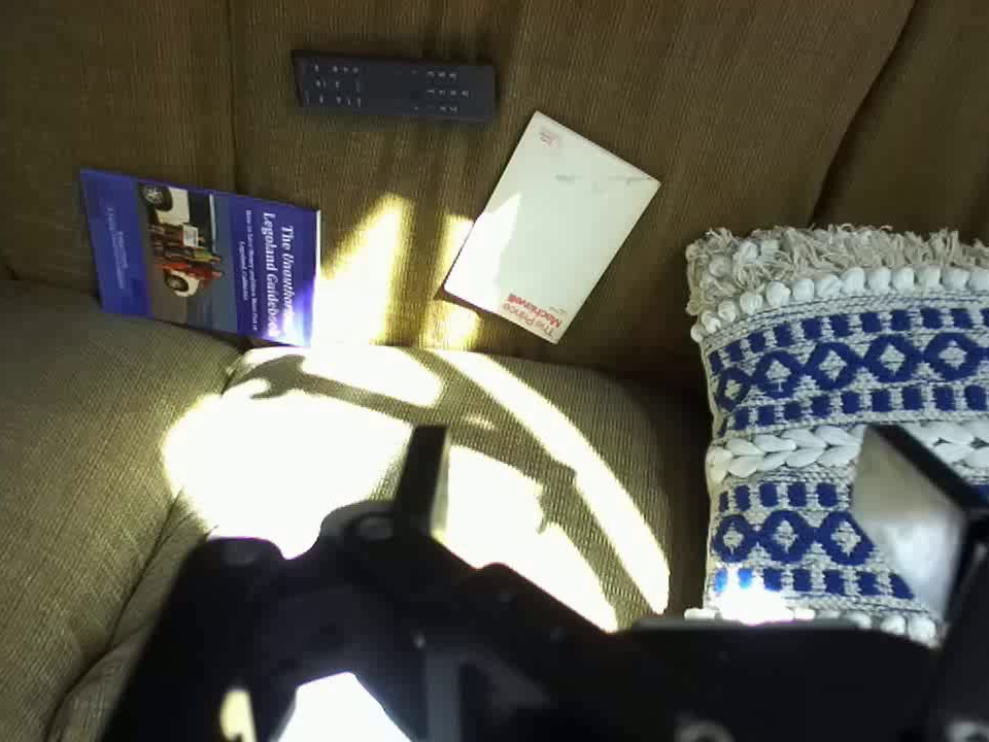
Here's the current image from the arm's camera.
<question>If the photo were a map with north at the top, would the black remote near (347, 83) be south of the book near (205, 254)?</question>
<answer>No.</answer>
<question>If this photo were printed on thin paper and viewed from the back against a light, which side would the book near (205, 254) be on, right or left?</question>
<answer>Right.</answer>
